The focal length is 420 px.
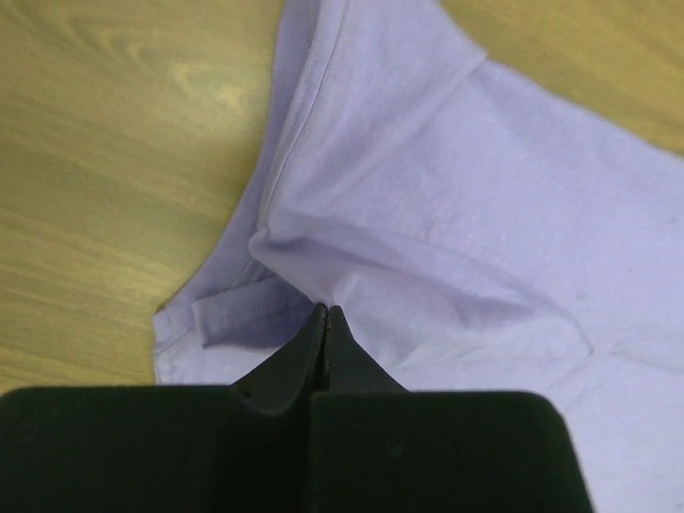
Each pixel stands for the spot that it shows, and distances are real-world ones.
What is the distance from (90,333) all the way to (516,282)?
0.231 metres

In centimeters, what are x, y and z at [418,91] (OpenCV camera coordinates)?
(3.6, -8.3, 20.4)

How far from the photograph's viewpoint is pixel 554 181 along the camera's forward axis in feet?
0.762

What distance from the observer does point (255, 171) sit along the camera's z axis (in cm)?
20.3

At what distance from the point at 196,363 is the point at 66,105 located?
0.445 feet

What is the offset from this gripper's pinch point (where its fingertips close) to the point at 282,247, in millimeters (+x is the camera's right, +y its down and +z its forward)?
(-25, -26, 60)

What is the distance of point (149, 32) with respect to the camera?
18.1 centimetres

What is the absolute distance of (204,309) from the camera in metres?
0.213

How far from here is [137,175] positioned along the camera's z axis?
0.638ft

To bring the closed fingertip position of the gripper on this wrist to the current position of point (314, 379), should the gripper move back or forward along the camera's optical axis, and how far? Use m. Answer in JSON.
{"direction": "back", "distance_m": 0.067}

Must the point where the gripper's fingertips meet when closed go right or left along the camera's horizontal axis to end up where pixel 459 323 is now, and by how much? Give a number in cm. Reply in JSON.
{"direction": "right", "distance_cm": 6.9}

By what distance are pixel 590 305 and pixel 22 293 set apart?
1.015ft

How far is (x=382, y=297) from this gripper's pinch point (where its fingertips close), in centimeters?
7.2

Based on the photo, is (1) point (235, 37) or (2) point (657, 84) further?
(2) point (657, 84)

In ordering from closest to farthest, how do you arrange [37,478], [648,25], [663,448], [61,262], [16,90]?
[37,478]
[16,90]
[61,262]
[648,25]
[663,448]

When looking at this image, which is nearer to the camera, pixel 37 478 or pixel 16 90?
pixel 37 478

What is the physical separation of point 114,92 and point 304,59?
0.282ft

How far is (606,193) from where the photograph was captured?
241mm

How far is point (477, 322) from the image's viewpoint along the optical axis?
23.3 centimetres

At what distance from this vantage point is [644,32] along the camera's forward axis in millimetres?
223

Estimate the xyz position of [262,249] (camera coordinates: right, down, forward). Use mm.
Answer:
(-40, -6, 205)

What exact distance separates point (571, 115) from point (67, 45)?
0.246 meters

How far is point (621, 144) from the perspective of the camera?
0.235 meters

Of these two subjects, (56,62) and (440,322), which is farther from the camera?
(440,322)

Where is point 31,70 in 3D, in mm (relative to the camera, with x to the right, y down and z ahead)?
(-133, -82, 176)

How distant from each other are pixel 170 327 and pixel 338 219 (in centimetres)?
10.3

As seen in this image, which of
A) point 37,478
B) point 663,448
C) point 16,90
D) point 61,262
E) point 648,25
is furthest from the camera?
point 663,448
